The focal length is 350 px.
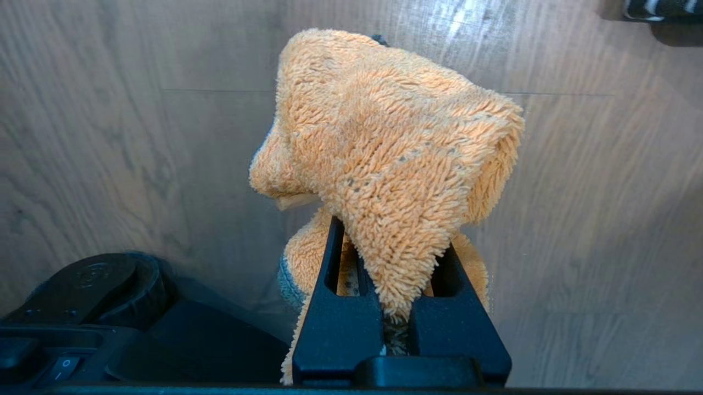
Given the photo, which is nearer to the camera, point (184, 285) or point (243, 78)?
point (243, 78)

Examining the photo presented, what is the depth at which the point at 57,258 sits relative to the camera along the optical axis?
490 mm

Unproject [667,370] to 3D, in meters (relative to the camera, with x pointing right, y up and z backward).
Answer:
(0.491, -0.266, -0.553)

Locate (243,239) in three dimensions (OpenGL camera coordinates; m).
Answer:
(-0.142, -0.052, -0.469)

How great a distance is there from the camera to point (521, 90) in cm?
38.2

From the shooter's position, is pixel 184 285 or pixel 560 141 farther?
pixel 184 285

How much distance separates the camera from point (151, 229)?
0.469 metres

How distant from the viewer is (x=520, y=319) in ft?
1.656

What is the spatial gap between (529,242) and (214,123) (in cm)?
41.2

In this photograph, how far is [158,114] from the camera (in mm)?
407

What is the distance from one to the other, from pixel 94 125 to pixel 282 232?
0.250 meters

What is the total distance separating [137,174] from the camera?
1.436 ft

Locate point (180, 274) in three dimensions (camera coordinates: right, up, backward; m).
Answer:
(-0.237, -0.104, -0.497)

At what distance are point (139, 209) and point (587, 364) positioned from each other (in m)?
0.686

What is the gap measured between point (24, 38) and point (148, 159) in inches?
6.54

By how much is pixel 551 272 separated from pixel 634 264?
11.2cm

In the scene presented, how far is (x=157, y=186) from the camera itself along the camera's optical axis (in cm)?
44.3

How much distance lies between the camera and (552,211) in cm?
43.8

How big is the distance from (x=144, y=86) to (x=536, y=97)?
42.9cm

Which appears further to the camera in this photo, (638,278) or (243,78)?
(638,278)

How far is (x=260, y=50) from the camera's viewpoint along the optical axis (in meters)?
0.376
